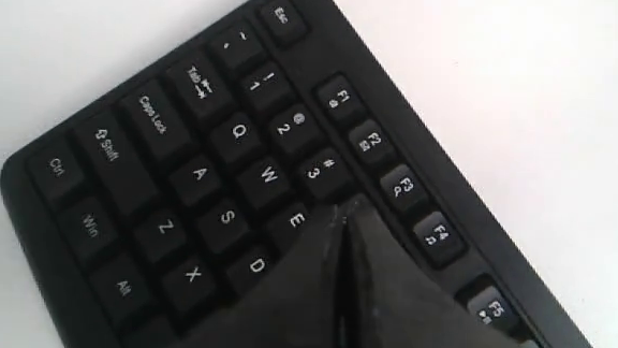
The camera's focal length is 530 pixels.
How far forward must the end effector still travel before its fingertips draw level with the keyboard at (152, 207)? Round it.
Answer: Roughly 0.06 metres
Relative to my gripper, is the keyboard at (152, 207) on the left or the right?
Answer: Left
